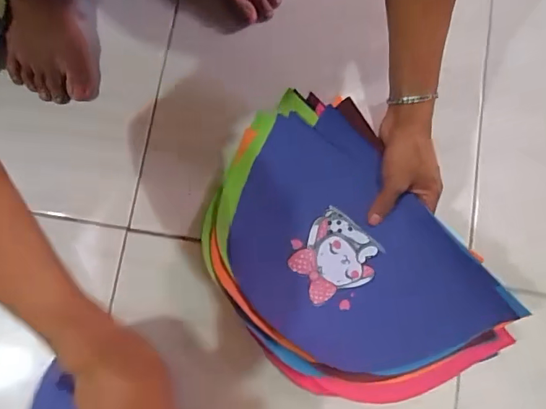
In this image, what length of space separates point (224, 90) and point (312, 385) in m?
0.360

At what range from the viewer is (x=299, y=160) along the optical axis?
0.536m

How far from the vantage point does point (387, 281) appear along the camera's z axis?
515 millimetres

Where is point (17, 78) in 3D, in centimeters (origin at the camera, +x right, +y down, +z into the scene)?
(-30.6, -15.1, 57.8)

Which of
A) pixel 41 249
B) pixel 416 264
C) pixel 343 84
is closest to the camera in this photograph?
pixel 41 249

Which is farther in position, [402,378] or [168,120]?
[168,120]

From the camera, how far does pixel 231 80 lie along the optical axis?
599 millimetres

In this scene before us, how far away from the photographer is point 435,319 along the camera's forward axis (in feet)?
1.635

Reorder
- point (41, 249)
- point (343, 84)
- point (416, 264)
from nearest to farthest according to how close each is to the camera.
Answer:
point (41, 249), point (416, 264), point (343, 84)

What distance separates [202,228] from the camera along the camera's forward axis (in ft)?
1.786

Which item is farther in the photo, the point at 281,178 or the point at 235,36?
the point at 235,36

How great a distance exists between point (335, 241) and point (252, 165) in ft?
0.412

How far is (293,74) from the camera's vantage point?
1.936 feet

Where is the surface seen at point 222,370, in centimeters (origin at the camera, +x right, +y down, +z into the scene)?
(-5.6, 18.5, 54.2)

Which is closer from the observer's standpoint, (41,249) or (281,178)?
(41,249)

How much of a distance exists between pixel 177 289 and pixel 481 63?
1.465 feet

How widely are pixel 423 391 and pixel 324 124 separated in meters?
0.304

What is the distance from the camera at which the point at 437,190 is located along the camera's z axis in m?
0.495

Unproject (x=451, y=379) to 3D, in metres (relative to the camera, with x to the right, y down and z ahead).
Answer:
(0.189, 0.185, 0.511)

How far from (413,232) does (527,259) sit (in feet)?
0.482

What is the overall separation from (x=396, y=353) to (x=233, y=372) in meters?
0.180

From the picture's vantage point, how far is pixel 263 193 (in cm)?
54.1

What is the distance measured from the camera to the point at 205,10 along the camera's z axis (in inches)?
23.28
